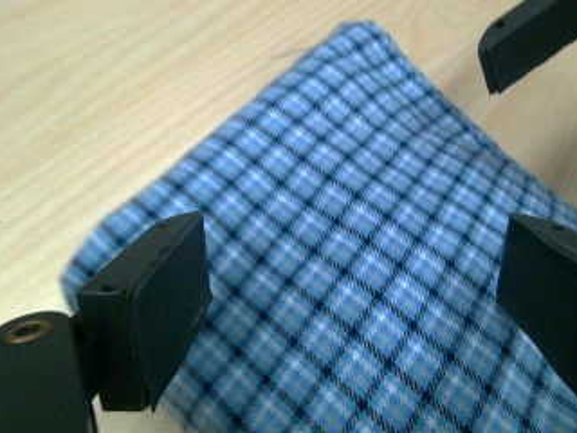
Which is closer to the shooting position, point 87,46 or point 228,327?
point 228,327

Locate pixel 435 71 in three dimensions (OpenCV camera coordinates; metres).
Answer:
(0.086, -0.085, 0.221)

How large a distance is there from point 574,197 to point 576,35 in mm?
84

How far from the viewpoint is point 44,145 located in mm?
179

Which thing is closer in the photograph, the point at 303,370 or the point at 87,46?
the point at 303,370

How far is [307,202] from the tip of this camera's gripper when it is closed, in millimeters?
18

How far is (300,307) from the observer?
0.328 ft

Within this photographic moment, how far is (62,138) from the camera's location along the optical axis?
0.18 m

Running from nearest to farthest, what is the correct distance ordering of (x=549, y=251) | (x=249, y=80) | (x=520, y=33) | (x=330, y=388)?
1. (x=549, y=251)
2. (x=330, y=388)
3. (x=520, y=33)
4. (x=249, y=80)

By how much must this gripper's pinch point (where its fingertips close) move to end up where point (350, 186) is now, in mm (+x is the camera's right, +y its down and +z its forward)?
(0, -17, 6)

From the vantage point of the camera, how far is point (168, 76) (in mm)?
205

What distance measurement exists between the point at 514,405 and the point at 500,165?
9.0 centimetres

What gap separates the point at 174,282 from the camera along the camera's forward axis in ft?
0.25

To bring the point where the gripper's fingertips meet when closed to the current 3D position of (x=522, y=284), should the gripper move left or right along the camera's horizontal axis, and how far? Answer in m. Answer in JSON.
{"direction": "right", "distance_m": 0.030}

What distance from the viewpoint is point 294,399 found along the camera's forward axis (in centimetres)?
9.2

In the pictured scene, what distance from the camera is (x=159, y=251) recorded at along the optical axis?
74 mm

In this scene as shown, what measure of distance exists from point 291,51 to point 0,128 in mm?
145

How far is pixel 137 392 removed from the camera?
63 millimetres

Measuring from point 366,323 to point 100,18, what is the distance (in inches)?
8.94

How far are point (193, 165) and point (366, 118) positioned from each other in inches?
2.50

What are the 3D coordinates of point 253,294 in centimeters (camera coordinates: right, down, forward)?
(-0.9, 2.1, 10.5)

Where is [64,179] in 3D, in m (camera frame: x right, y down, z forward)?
(-0.093, -0.015, 0.170)

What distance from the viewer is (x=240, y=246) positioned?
110 mm

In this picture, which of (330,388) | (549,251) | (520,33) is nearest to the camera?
(549,251)

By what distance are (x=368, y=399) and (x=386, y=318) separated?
19 millimetres

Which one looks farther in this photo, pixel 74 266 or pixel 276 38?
pixel 276 38

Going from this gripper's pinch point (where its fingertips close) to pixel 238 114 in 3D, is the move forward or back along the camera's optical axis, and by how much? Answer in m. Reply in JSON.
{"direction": "forward", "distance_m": 0.023}
